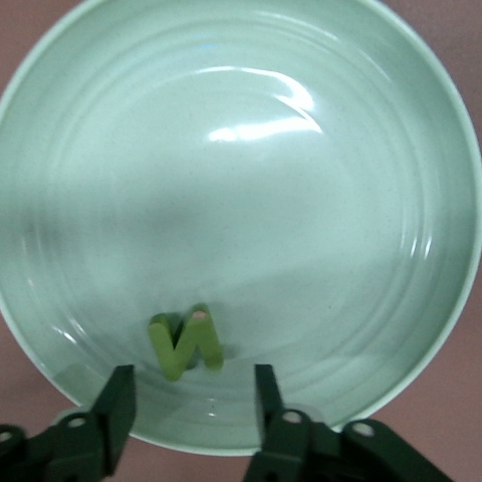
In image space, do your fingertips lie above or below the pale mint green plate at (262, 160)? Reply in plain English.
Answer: In the frame, the fingertips are below the pale mint green plate at (262, 160).
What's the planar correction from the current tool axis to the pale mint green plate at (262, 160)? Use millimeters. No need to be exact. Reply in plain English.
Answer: To center the pale mint green plate at (262, 160) on the tool axis, the gripper moves 30 millimeters to the right and 94 millimeters up.
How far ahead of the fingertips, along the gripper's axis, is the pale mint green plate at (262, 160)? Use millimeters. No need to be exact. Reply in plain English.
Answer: For the fingertips to be even with the pale mint green plate at (262, 160), the arm must advance 15 millimeters.
